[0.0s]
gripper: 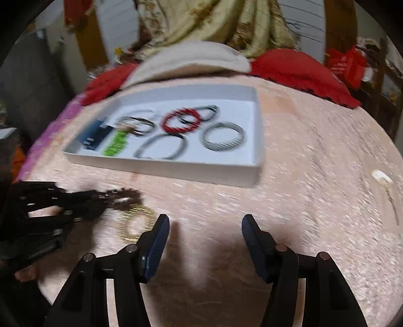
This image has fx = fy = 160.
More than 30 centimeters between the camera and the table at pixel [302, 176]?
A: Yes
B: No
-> B
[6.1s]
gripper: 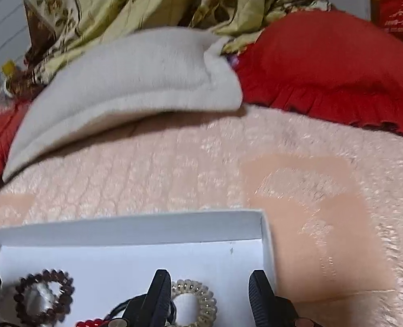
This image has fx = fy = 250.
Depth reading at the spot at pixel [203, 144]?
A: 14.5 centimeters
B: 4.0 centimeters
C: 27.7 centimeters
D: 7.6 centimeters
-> C
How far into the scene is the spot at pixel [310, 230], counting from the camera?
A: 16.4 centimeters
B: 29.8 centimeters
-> A
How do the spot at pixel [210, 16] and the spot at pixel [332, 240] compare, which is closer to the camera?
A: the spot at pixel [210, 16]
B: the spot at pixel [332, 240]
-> B
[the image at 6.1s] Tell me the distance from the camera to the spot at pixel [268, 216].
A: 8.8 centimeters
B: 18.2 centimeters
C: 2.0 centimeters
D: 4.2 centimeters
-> B
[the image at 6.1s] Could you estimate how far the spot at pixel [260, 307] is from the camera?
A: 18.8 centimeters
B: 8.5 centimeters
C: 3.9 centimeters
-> B
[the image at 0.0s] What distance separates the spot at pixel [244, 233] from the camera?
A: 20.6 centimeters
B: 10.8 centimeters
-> B
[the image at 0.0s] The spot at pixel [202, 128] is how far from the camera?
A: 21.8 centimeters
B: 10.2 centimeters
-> A
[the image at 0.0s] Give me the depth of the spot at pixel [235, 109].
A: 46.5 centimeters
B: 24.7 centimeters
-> B
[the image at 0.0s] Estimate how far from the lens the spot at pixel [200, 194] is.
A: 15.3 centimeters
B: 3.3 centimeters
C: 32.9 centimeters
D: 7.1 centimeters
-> A
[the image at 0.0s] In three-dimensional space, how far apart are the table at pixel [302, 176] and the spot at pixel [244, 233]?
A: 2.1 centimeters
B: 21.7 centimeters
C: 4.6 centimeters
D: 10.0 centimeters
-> D
